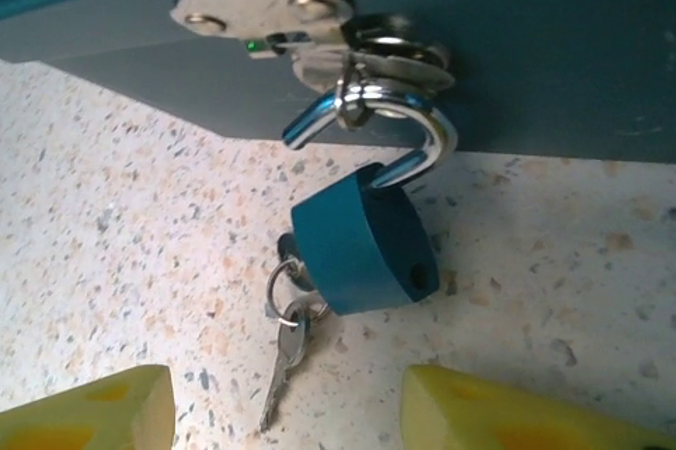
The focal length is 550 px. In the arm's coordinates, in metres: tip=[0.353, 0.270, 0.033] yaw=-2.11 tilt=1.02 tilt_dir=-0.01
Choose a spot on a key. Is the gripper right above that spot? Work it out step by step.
Key: pixel (293, 337)
Going straight down, the gripper lands at: (359, 393)
Gap right in the picture: about -0.014 m
Gap up in the picture: about 0.012 m
Picture right, in the arm's axes = (cos(yaw), sin(yaw)) = (cos(-2.11), sin(-2.11)) = (-0.513, -0.858)
Picture up, in the arm's axes = (-sin(yaw), cos(yaw)) = (0.858, -0.513)
Move = gap right * picture right + gap up * picture up = -0.014 * (-0.513, -0.858) + 0.012 * (0.858, -0.513) = (0.017, 0.006) m
Goal = tip + move = (0.353, 0.270) + (0.017, 0.006) = (0.370, 0.276) m
Length of the move = sqrt(0.017^2 + 0.006^2) = 0.018 m
Lined up (within 0.02 m)? 0.018 < 0.02, so yes
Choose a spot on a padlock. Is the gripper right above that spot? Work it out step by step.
Padlock: pixel (365, 250)
Going straight down, the gripper lands at: (359, 393)
Gap right in the picture: about 0.017 m
Gap up in the picture: about 0.023 m
Picture right, in the arm's axes = (cos(yaw), sin(yaw)) = (cos(-2.11), sin(-2.11)) = (-0.513, -0.858)
Picture up, in the arm's axes = (-sin(yaw), cos(yaw)) = (0.858, -0.513)
Move = gap right * picture right + gap up * picture up = 0.017 * (-0.513, -0.858) + 0.023 * (0.858, -0.513) = (0.011, -0.026) m
Goal = tip + move = (0.353, 0.270) + (0.011, -0.026) = (0.364, 0.244) m
Length of the move = sqrt(0.011^2 + (-0.026)^2) = 0.028 m
Lined up (within 0.02 m)? 0.028 >= 0.02, so no
